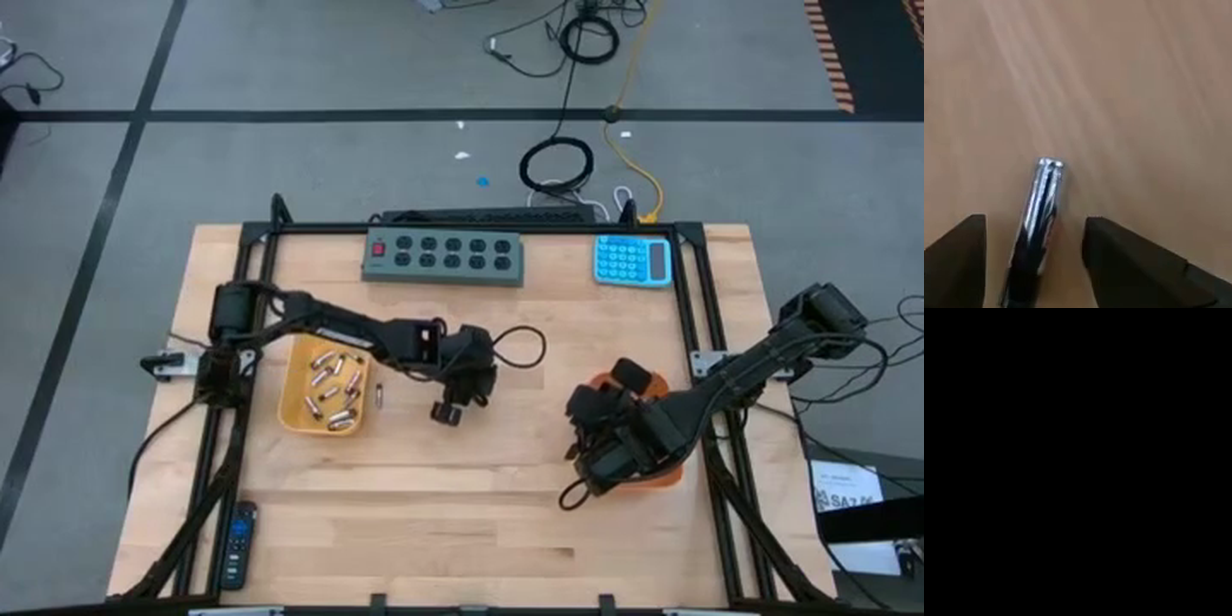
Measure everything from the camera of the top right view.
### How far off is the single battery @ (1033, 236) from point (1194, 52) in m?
0.062

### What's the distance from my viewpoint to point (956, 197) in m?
0.100

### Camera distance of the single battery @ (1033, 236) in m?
0.096

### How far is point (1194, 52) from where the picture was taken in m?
0.103

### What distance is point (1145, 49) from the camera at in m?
0.104

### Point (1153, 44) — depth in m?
0.104

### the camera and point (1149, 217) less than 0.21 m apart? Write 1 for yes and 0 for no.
1

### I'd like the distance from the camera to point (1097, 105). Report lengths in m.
0.102

